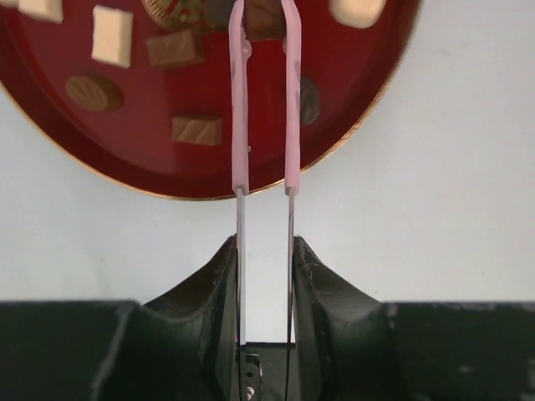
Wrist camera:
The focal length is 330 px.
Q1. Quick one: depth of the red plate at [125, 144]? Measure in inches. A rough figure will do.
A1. Around 10 in.

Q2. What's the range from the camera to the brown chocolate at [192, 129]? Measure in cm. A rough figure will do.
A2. Around 24 cm.

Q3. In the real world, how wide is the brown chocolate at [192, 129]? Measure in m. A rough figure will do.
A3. Around 0.02 m.

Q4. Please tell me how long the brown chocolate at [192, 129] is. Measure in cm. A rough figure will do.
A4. Around 4 cm.

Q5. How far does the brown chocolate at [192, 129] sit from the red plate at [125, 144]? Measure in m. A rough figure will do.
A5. Around 0.07 m.

